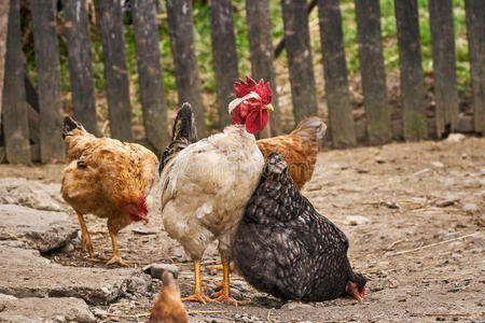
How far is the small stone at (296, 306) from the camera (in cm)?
806.5
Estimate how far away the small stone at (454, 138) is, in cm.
1554.6
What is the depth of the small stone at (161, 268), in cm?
881.1
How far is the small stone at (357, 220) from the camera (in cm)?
1155.2
